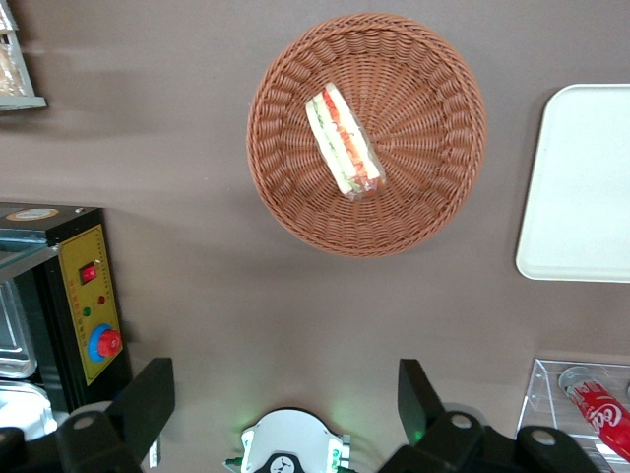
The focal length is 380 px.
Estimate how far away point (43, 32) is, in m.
0.512
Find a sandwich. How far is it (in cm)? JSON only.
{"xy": [342, 139], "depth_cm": 43.5}
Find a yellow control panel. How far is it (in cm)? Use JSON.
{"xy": [89, 295], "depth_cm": 57.2}
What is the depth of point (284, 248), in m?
0.589
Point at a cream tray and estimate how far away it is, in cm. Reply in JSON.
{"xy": [582, 188], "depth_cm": 51.7}
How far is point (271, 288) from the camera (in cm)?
61.5
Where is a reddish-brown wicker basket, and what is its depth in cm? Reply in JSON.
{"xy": [285, 197], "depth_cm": 52.6}
